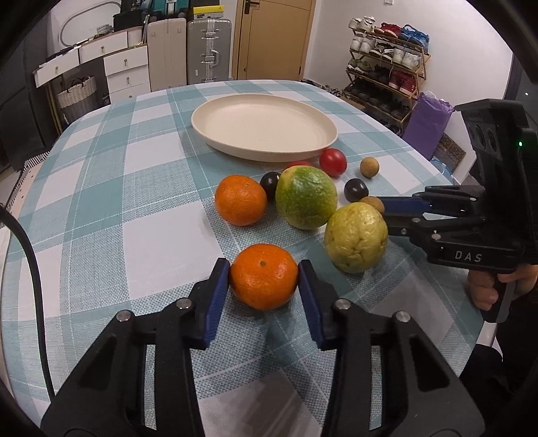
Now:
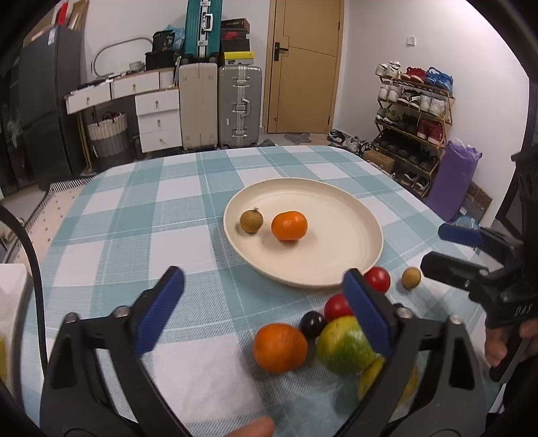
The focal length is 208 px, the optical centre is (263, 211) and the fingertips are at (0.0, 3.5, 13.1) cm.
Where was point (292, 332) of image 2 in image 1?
[252, 182]
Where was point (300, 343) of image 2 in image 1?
[260, 193]
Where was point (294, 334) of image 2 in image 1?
[254, 185]
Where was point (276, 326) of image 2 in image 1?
[236, 176]
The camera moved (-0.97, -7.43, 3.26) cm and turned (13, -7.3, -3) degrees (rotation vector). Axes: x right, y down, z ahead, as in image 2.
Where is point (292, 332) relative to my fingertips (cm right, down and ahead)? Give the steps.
Match in image 1: (252, 182)
Lens distortion: too large to triangulate
Depth ≈ 12.8 cm
Right of the camera ≈ 2.0 cm
Down from the camera ≈ 8.6 cm
From the fingertips = (right, down, depth) - fingertips = (2.0, 8.6, 12.8) - (0.0, 3.5, 13.1) = (2.0, 5.1, -0.3) cm
Between the fingers? no
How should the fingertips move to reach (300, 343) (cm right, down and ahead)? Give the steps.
Match in image 1: (260, 193)
Lens distortion: too large to triangulate
Depth ≈ 12.1 cm
Right of the camera ≈ 2.6 cm
Down from the camera ≈ 9.2 cm
From the fingertips = (right, down, depth) - fingertips = (2.6, 9.2, 12.1) - (0.0, 3.5, 13.1) = (2.6, 5.7, -1.0) cm
Between the fingers? no
